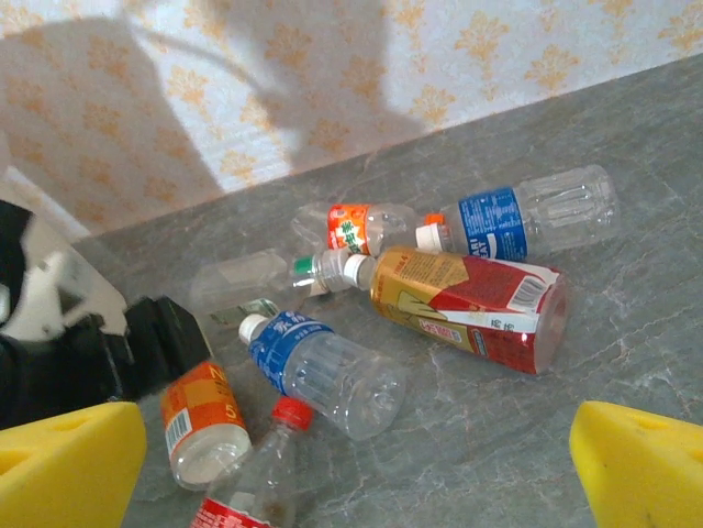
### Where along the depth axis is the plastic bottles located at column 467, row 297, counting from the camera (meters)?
0.301 m

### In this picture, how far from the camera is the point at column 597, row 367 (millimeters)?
302 mm

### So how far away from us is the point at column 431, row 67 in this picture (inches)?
20.1 in

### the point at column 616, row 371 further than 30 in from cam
no

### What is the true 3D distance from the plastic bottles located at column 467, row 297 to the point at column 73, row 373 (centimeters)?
25.6 cm

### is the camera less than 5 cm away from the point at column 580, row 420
no

